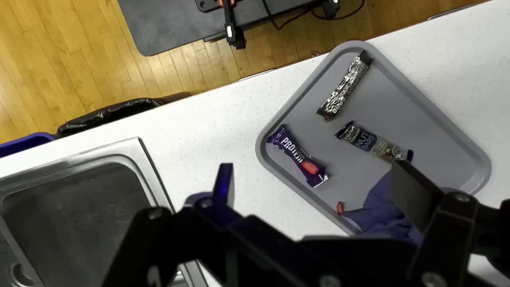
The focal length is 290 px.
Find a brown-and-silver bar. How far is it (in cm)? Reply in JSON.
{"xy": [346, 88], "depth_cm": 52.8}
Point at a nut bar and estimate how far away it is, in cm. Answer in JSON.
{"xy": [375, 141], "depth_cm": 56.5}
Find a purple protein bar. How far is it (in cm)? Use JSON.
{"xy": [299, 156], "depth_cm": 56.9}
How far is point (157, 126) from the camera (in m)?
0.60
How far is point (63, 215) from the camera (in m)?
0.68
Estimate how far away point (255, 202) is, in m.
0.64
